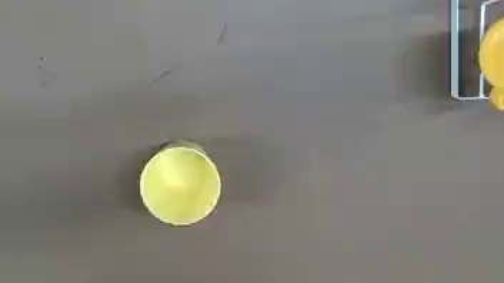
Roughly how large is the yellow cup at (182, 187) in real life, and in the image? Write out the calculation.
True size ≈ 8.0 cm
Opposite edges: (151, 156), (209, 214)
Size in the image = √((209 − 151)² + (214 − 156)²) = 82 px
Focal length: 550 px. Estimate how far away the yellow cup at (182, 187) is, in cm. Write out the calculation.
Distance from the camera = focal length × true size / size in the image = 550 × 8.0 / 82 = 53.7 cm
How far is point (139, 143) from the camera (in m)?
0.601
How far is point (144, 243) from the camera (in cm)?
62.0
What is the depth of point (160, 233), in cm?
61.8
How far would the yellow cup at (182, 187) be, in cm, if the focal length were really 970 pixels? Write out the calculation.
Distance from the camera = focal length × true size / size in the image = 970 × 8.0 / 82 = 94.6 cm
